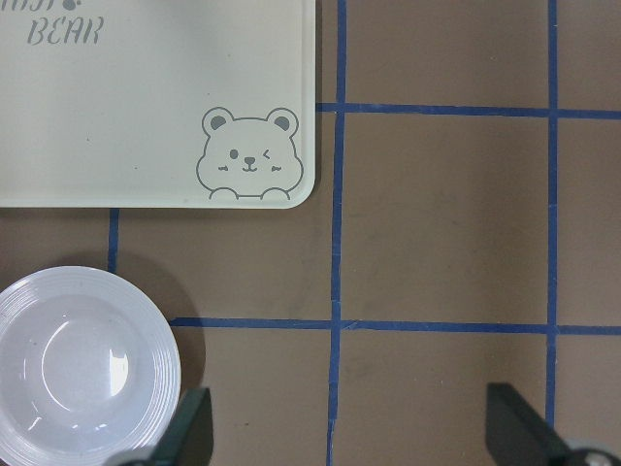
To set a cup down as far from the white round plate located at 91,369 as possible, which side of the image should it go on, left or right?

right

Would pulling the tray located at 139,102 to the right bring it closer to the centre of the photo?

yes

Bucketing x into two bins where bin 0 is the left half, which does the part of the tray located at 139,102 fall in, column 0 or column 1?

column 0

